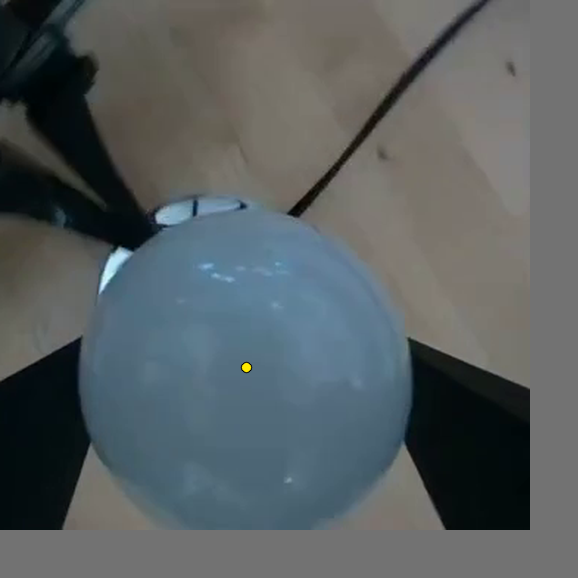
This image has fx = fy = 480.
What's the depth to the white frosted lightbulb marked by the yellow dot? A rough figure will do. 76 mm
